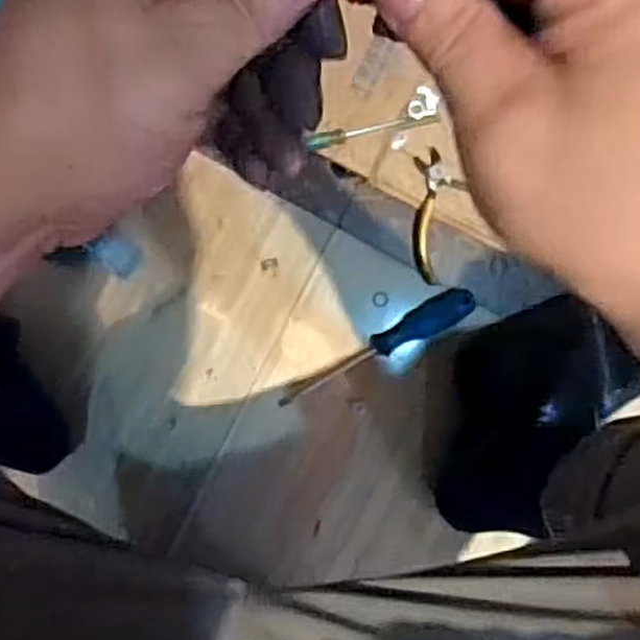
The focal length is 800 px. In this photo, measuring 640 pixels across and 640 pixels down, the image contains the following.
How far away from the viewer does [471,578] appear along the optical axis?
1.285ft

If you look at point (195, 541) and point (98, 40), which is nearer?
point (98, 40)

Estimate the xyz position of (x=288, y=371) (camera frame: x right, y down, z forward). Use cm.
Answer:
(-3.0, 4.9, 74.2)

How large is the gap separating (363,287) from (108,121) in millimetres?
563

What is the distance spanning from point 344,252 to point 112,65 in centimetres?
55.8

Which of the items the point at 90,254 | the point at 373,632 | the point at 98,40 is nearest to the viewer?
the point at 98,40

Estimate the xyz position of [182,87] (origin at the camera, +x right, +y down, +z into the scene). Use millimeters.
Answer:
(-35, -59, 206)

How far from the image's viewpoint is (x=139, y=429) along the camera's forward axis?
730mm

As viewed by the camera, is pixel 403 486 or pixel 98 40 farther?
pixel 403 486

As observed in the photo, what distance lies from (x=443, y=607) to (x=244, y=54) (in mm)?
280

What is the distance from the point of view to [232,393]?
73.4 cm

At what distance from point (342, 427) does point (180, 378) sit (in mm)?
159

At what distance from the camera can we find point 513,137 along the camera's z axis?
0.21 m

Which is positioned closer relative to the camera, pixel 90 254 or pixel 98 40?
pixel 98 40

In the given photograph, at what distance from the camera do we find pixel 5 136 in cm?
19.5

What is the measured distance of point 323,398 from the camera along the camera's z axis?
0.75 m

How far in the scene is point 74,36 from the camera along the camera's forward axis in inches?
7.69

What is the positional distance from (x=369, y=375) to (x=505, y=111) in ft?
1.81

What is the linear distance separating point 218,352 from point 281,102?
50.5 cm

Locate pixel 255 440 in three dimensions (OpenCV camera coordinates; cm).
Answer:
(-6.1, 11.2, 73.6)

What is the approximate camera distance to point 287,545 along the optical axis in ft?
2.43

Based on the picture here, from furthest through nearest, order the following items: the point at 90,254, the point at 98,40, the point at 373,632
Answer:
the point at 90,254
the point at 373,632
the point at 98,40

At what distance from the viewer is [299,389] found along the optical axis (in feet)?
2.44
